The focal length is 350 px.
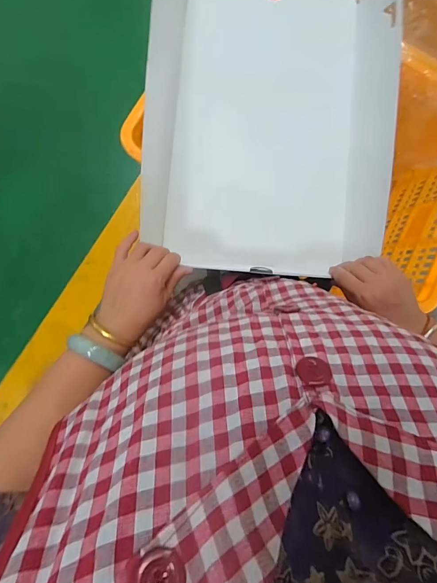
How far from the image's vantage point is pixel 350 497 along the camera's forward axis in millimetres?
204

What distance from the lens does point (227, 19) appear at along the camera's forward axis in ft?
1.699

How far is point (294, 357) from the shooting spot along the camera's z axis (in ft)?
0.828

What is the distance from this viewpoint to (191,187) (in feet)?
1.826

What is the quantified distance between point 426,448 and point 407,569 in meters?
0.058

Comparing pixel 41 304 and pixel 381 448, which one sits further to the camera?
pixel 41 304

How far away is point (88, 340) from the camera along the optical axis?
39.9 centimetres

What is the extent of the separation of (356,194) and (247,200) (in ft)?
0.607

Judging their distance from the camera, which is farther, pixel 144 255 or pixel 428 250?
pixel 428 250

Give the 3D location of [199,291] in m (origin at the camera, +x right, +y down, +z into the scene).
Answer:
(-0.025, -0.010, 0.489)

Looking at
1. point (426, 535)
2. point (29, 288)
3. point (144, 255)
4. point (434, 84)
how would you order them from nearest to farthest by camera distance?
point (426, 535)
point (144, 255)
point (434, 84)
point (29, 288)

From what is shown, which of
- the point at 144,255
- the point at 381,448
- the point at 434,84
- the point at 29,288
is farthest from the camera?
the point at 29,288

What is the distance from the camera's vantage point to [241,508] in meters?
0.200

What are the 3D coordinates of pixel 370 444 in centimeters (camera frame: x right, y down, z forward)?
(8.9, 8.3, 21.4)

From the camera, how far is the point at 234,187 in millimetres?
574

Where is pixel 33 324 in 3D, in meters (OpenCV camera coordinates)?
(-0.625, 0.082, 1.277)

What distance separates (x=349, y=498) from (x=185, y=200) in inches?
18.11

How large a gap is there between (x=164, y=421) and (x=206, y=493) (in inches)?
1.75

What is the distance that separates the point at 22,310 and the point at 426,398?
1.304 meters

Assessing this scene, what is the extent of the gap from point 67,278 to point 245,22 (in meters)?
1.021

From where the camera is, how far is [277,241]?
23.18 inches

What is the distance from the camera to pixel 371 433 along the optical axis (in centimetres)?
21.8

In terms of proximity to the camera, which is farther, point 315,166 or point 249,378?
point 315,166
